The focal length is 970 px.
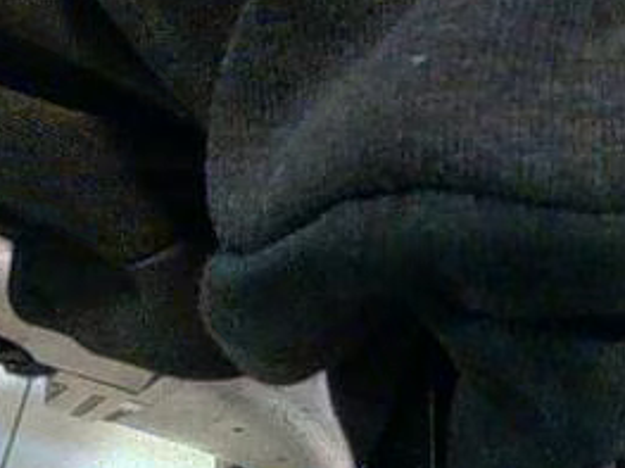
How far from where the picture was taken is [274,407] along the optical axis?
1.584 ft

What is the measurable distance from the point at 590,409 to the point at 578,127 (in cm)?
1.8

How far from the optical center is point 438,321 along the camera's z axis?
6.8 centimetres

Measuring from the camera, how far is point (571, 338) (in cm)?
6.1

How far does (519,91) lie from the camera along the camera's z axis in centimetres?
6.4

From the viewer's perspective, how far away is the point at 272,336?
84mm

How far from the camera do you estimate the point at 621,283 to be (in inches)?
2.32

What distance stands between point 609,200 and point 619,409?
1.3cm

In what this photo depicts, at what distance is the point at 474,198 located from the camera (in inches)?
2.41

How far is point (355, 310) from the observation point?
7.5 cm

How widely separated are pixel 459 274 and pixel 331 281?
0.013 m

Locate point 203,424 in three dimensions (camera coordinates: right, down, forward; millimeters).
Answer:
(-51, 91, 481)

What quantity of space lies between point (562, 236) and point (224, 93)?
0.040 meters

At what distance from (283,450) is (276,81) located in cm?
45.5

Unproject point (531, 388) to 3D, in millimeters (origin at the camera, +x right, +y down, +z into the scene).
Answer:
(14, 10, 62)

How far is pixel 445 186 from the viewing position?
6.2cm

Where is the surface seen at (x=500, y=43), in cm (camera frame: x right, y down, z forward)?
(1.4, -1.4, 7.1)
